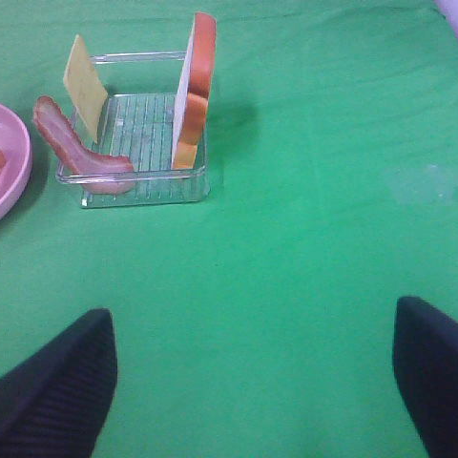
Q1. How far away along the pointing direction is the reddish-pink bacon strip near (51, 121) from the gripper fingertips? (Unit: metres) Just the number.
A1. 0.322

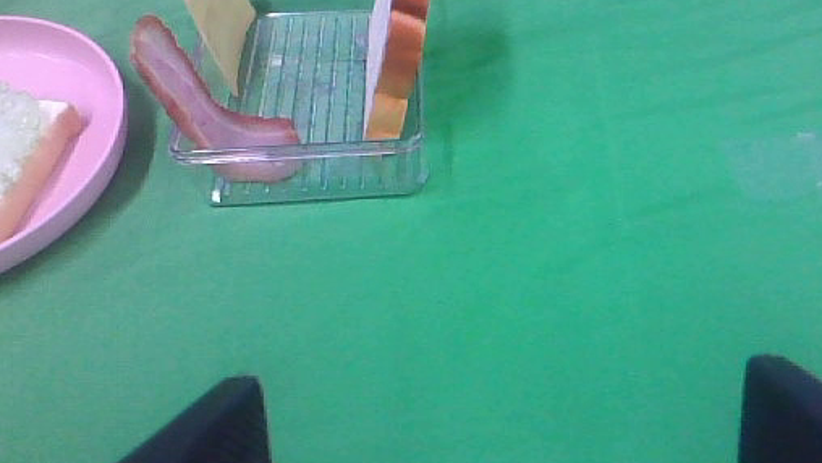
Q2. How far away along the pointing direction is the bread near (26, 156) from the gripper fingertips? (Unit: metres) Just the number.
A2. 0.332

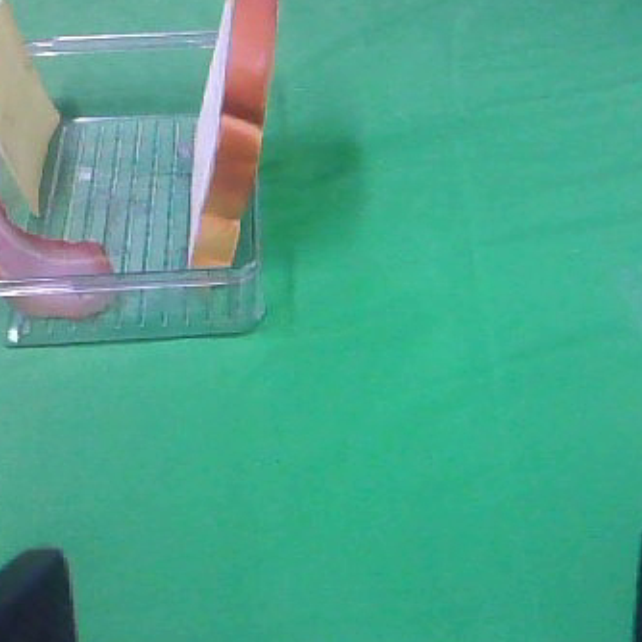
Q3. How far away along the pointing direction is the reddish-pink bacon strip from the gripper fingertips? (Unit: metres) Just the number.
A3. 0.330

